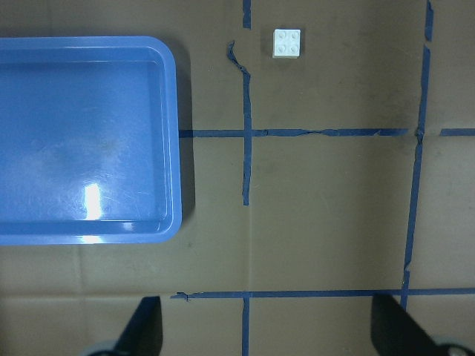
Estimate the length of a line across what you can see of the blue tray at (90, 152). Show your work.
Actual size: about 26.1 cm
Edges: (88, 37), (90, 242)
Size in the image = sqrt((90 - 88)^2 + (242 - 37)^2) = 205 px
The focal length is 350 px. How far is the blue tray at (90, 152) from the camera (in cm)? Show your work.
Distance = focal length * actual size / size in the image = 350 * 26.1 / 205 = 44.6 cm
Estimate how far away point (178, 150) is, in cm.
44.0
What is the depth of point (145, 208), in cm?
48.6
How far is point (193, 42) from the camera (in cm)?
44.6
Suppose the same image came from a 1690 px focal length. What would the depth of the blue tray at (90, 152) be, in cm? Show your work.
Distance = focal length * actual size / size in the image = 1690 * 26.1 / 205 = 215.2 cm
